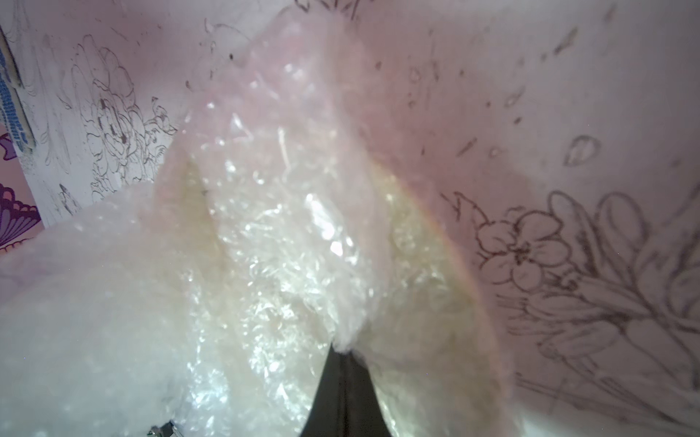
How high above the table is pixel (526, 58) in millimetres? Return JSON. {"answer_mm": 0}
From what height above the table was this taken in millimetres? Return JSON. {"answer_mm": 78}
